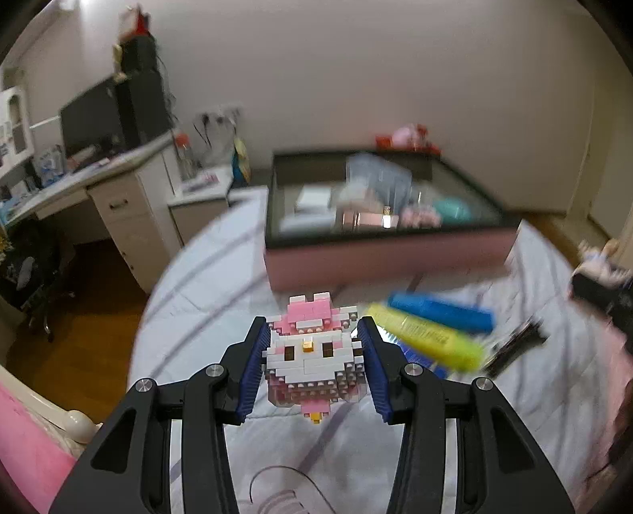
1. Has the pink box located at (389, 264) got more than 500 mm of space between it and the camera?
no
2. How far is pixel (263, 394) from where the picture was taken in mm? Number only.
146
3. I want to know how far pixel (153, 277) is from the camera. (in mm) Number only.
1061
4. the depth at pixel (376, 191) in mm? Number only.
278
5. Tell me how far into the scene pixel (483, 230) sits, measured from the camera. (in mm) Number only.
209
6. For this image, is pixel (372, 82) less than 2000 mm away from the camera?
yes
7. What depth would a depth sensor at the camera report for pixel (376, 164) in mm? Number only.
293
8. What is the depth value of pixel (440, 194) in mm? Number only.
365
